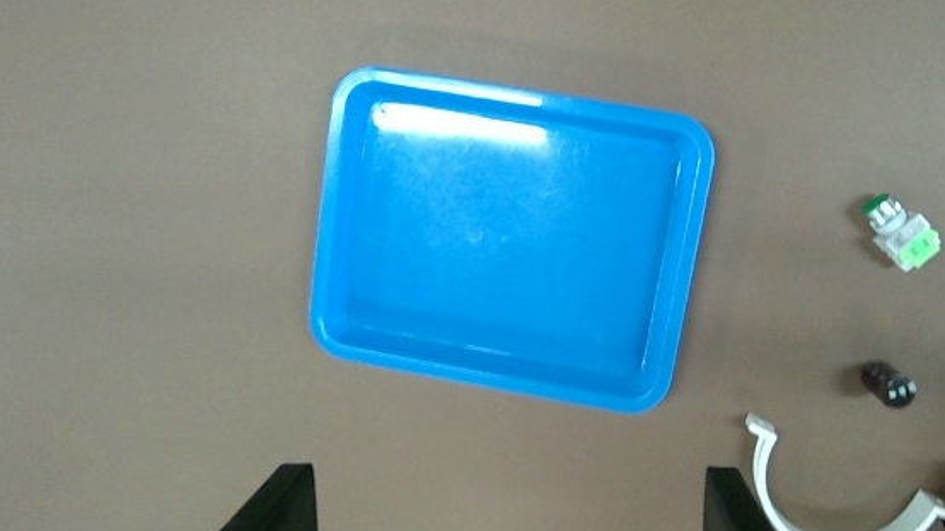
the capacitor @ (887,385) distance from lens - 55.4 centimeters
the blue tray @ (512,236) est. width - 33.7 centimeters
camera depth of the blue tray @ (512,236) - 60.5 centimeters
